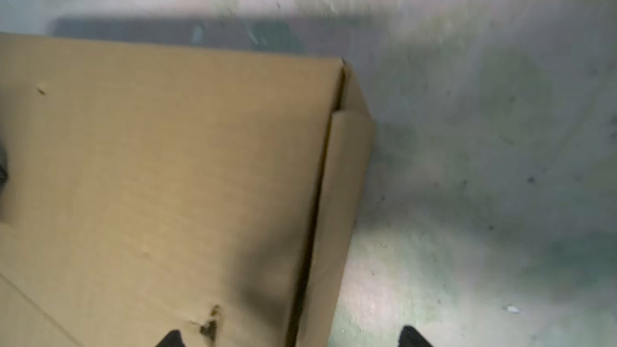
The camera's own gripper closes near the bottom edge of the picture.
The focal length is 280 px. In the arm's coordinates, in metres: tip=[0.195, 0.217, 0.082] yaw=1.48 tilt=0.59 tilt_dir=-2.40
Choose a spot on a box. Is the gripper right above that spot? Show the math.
Box: at (175, 205)
Going straight down, the gripper lands at: (293, 330)
Gap right in the image ≈ -0.059 m
Gap up in the image ≈ 0.038 m
Image right, in the arm's axes = (cos(yaw), sin(yaw)) = (cos(1.48), sin(1.48)) = (0.091, 0.996)
Image up, in the arm's axes = (-sin(yaw), cos(yaw)) = (-0.996, 0.091)
Move = gap right × image right + gap up × image up = -0.059 × (0.091, 0.996) + 0.038 × (-0.996, 0.091) = (-0.043, -0.055) m
Goal = tip + move = (0.195, 0.217) + (-0.043, -0.055) = (0.152, 0.162) m
Distance to move = √((-0.043)² + (-0.055)²) = 0.070 m
Lined up (within 0.02 m)? 0.070 ≥ 0.02, so no
